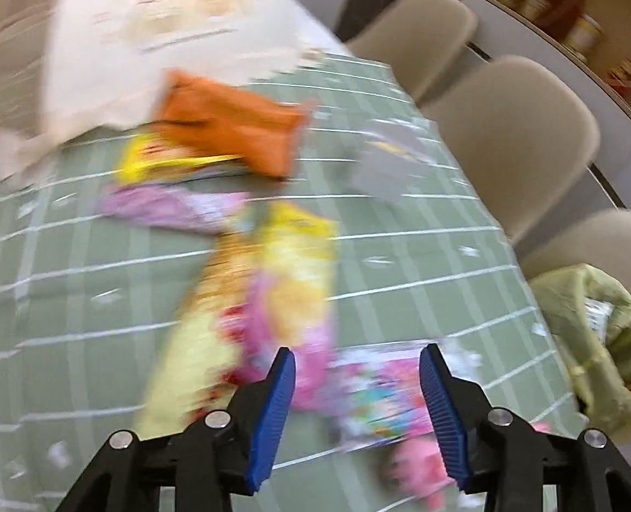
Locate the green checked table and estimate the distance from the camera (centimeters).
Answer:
[87,320], 17.7 centimeters

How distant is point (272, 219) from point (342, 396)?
12.5cm

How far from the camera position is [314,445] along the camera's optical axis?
6.83 inches

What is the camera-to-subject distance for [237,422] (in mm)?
77

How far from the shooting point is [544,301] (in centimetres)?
29.4

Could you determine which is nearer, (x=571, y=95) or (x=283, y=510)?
(x=283, y=510)

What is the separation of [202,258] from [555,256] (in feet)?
1.375

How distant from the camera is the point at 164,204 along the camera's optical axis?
9.09 inches

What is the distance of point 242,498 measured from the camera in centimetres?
14.7

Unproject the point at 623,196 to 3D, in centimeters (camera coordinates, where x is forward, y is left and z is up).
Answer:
(57.1, -77.5, 17.1)

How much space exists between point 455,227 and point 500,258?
0.192ft

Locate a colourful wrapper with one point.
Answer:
(381, 396)

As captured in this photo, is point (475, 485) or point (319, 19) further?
point (319, 19)

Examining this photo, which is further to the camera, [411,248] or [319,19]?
[319,19]

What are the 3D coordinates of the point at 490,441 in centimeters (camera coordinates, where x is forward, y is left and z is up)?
(6.3, -4.1, -4.4)

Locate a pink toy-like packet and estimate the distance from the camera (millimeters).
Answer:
[416,464], 150 millimeters

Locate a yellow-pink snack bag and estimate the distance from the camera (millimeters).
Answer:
[272, 298], 193 millimeters

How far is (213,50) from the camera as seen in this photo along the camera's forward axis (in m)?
0.320

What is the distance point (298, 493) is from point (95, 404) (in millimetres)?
131

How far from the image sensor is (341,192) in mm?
290

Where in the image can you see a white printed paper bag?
(163,16)

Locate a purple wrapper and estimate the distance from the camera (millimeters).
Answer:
(169, 206), 232 millimeters

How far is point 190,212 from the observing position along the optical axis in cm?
23.4
